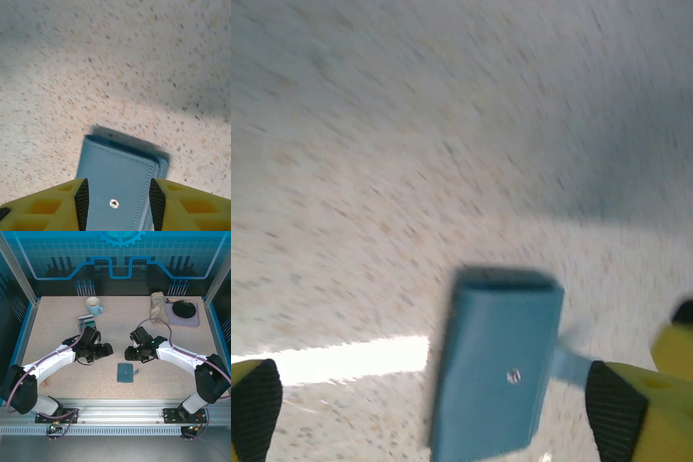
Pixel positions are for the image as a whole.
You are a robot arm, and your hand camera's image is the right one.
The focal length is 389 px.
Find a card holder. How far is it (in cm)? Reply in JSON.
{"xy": [497, 364], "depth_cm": 21.9}
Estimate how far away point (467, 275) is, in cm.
21.6
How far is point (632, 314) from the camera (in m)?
0.29
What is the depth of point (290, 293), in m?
0.17
